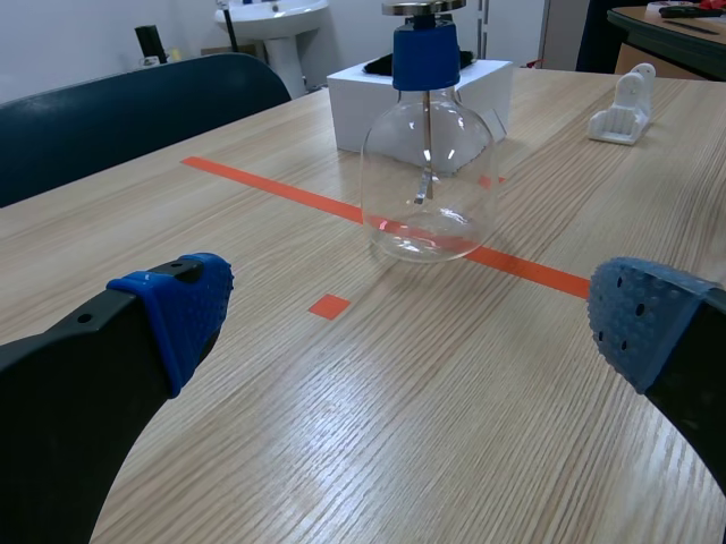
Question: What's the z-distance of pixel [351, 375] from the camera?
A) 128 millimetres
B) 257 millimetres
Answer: B

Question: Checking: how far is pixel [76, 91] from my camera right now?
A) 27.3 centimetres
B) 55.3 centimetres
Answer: B

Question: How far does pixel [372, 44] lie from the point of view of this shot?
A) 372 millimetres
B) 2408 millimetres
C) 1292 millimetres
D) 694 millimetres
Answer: B

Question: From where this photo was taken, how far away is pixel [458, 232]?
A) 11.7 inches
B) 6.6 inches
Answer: A

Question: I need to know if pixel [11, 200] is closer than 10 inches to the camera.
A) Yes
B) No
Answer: B

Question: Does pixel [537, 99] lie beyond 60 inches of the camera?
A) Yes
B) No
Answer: B

